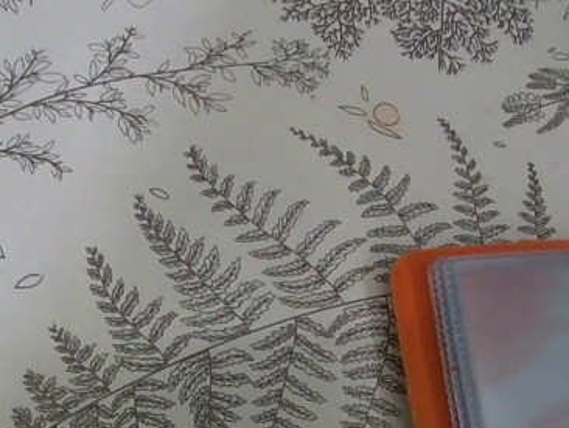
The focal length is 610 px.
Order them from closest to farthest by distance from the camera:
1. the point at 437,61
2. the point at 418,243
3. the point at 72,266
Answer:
the point at 72,266, the point at 418,243, the point at 437,61

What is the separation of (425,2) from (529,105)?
0.145 feet

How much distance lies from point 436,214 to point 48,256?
0.335ft

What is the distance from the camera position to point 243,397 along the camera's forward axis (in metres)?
0.141

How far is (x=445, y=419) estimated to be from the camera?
13.9 cm

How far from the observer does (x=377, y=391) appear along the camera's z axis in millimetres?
148

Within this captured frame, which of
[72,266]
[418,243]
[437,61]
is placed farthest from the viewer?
[437,61]

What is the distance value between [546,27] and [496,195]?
0.204 ft

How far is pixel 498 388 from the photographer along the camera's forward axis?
14.2 cm

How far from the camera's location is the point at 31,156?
15.3 centimetres

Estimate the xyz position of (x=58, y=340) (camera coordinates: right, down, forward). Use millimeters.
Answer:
(-54, 30, 138)

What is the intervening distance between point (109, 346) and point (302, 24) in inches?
4.23

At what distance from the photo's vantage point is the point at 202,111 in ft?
0.547

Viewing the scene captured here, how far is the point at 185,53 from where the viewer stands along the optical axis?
0.565ft

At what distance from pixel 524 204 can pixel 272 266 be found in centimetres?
7.4

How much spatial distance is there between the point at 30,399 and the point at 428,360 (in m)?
0.093

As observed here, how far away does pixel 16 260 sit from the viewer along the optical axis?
0.467ft

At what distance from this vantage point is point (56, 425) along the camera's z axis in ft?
0.428

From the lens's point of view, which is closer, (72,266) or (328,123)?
(72,266)

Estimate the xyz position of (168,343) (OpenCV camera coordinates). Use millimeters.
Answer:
(-28, 31, 142)

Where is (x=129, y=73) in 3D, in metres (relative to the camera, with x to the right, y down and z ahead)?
(-0.043, -0.038, 0.167)
